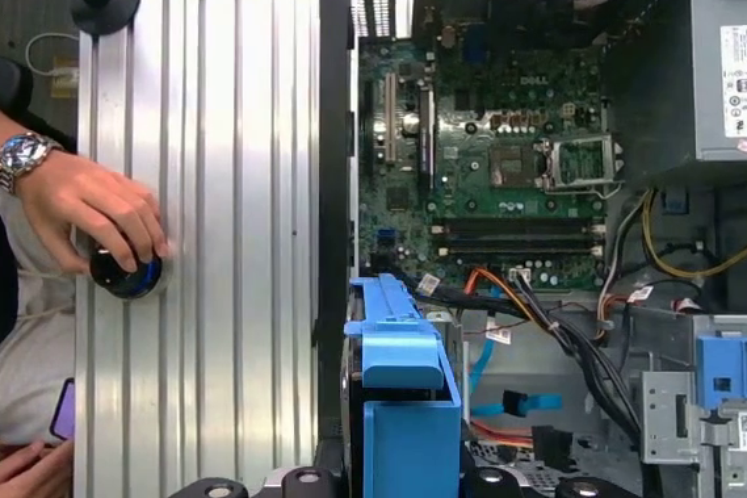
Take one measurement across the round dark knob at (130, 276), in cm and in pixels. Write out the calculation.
True size ~ 6.3 cm
Opposite edges: (91, 270), (159, 281)
Size in pixels = sqrt((159 - 91)**2 + (281 - 270)**2) = 69 px
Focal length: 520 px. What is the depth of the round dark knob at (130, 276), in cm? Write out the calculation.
Distance from the camera = focal length * true size / size in pixels = 520 * 6.3 / 69 = 47.5 cm
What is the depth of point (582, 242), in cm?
48.1
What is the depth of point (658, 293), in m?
0.459
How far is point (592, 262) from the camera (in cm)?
48.8
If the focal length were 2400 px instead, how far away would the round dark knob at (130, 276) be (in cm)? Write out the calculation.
Distance from the camera = focal length * true size / size in pixels = 2400 * 6.3 / 69 = 219.1 cm
